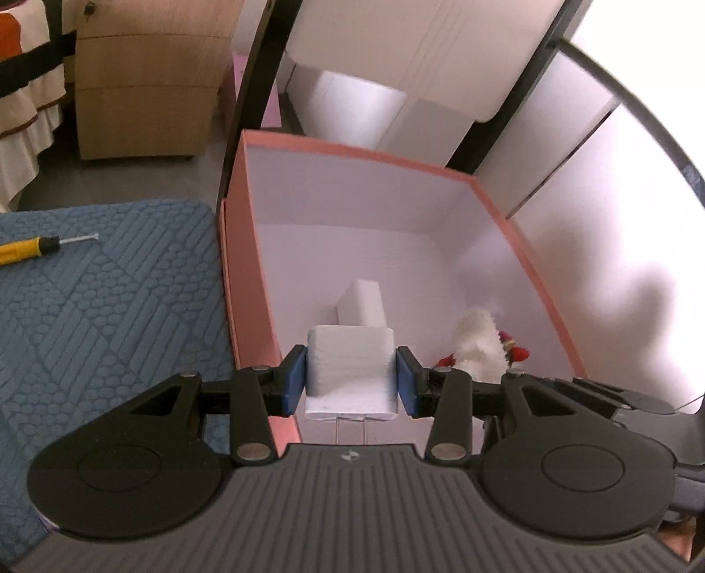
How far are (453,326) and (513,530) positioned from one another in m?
0.368

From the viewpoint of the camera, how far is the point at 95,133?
622 millimetres

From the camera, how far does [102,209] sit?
27.1 centimetres

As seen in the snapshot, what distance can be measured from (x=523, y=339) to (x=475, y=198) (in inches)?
7.36

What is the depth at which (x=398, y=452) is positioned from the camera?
0.060 m

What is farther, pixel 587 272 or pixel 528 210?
pixel 528 210

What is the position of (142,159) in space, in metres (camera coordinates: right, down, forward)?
(-0.635, -0.358, 0.807)

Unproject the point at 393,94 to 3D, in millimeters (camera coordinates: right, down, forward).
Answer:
(92, -406, 651)

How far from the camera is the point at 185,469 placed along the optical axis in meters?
0.049

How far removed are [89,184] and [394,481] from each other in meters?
1.019

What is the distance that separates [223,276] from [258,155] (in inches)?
4.55

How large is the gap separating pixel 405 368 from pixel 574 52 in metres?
0.452

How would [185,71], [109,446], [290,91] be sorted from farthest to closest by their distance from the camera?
1. [290,91]
2. [185,71]
3. [109,446]

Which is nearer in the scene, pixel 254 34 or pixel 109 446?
pixel 109 446

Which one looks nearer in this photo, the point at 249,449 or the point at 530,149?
the point at 249,449

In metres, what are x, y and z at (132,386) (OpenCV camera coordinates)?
(-0.175, 0.088, 0.209)

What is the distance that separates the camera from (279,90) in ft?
3.875

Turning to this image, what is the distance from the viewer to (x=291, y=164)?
11.64 inches

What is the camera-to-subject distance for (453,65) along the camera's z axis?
0.292m

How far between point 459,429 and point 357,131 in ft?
2.691

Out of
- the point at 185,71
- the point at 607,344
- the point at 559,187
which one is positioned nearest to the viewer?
the point at 607,344

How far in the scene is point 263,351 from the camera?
0.582ft

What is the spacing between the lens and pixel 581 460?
0.047 metres
